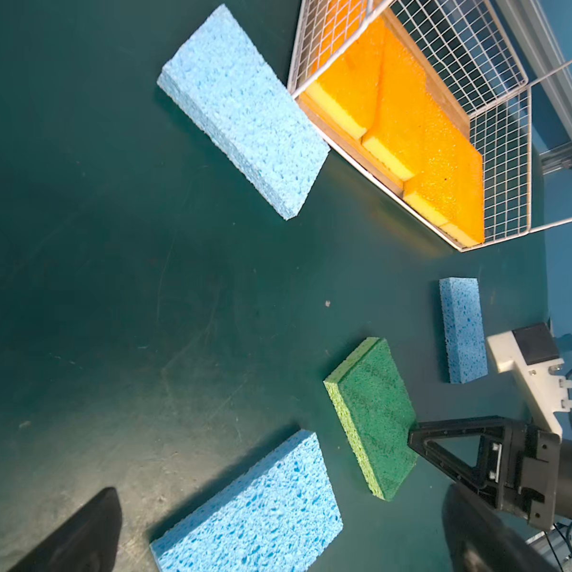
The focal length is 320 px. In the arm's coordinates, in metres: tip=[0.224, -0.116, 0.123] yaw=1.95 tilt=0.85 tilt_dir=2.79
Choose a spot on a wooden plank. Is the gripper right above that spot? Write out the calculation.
Wooden plank: pixel (318, 116)
Spot straight below the gripper: (163, 419)
Gap right in the image ~ 0.111 m
Gap up in the image ~ 0.216 m
Image right, in the arm's axes = (cos(yaw), sin(yaw)) = (cos(1.95), sin(1.95)) = (-0.370, 0.929)
Image up, in the arm's axes = (-sin(yaw), cos(yaw)) = (-0.929, -0.370)
Move = gap right * image right + gap up * image up = 0.111 * (-0.370, 0.929) + 0.216 * (-0.929, -0.370) = (-0.242, 0.023) m
New position = tip + move = (0.224, -0.116) + (-0.242, 0.023) = (-0.018, -0.093) m
Distance to move = sqrt((-0.242)**2 + 0.023**2) = 0.243 m
Lined up (within 0.02 m)? 0.243 >= 0.02, so no
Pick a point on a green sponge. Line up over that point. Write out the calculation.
Green sponge: pixel (365, 386)
Spot straight below the gripper: (163, 419)
Gap right in the image ~ 0.157 m
Gap up in the image ~ 0.008 m
Image right, in the arm's axes = (cos(yaw), sin(yaw)) = (cos(1.95), sin(1.95)) = (-0.370, 0.929)
Image up, in the arm's axes = (-sin(yaw), cos(yaw)) = (-0.929, -0.370)
Move = gap right * image right + gap up * image up = 0.157 * (-0.370, 0.929) + 0.008 * (-0.929, -0.370) = (-0.066, 0.143) m
New position = tip + move = (0.224, -0.116) + (-0.066, 0.143) = (0.158, 0.027) m
Distance to move = sqrt((-0.066)**2 + 0.143**2) = 0.157 m
Lined up before the move (within 0.02 m)? 0.157 >= 0.02, so no
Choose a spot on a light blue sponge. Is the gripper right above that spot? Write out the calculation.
Light blue sponge: pixel (464, 332)
Spot straight below the gripper: (163, 419)
Gap right in the image ~ 0.346 m
Gap up in the image ~ 0.055 m
Image right, in the arm's axes = (cos(yaw), sin(yaw)) = (cos(1.95), sin(1.95)) = (-0.370, 0.929)
Image up, in the arm's axes = (-sin(yaw), cos(yaw)) = (-0.929, -0.370)
Move = gap right * image right + gap up * image up = 0.346 * (-0.370, 0.929) + 0.055 * (-0.929, -0.370) = (-0.179, 0.301) m
New position = tip + move = (0.224, -0.116) + (-0.179, 0.301) = (0.045, 0.185) m
Distance to move = sqrt((-0.179)**2 + 0.301**2) = 0.350 m
Lined up (within 0.02 m)? 0.350 >= 0.02, so no
